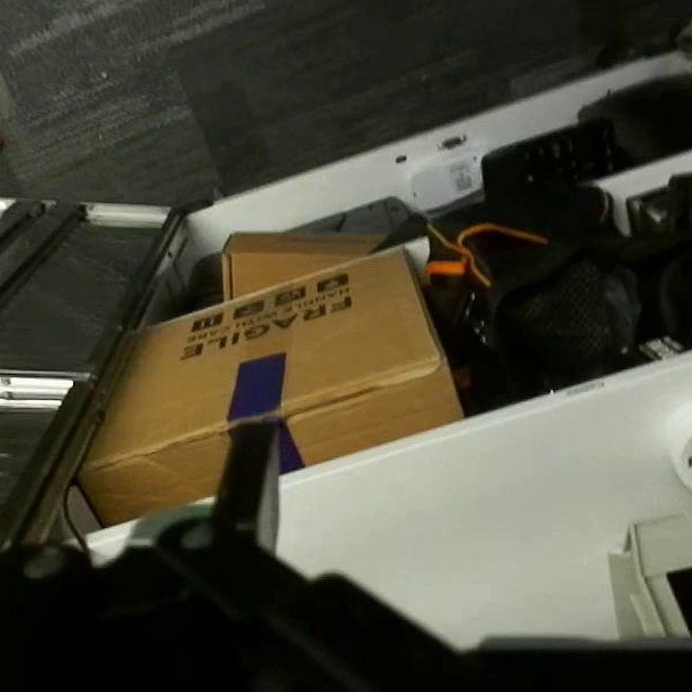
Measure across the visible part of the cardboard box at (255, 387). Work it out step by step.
Physical span ≈ 31.6 cm
Edge pixels: (97, 436), (433, 332)
Apparent span = sqrt((433 - 97)^2 + (436 - 332)^2) = 352 px
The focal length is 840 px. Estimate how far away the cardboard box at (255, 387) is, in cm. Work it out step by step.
Depth = focal length * physical span / apparent span = 840 * 31.6 / 352 = 75.4 cm
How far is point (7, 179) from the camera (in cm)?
149.1
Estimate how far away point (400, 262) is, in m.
0.896
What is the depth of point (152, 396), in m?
0.796
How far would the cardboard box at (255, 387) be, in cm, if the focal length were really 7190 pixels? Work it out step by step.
Depth = focal length * physical span / apparent span = 7190 * 31.6 / 352 = 645.5 cm
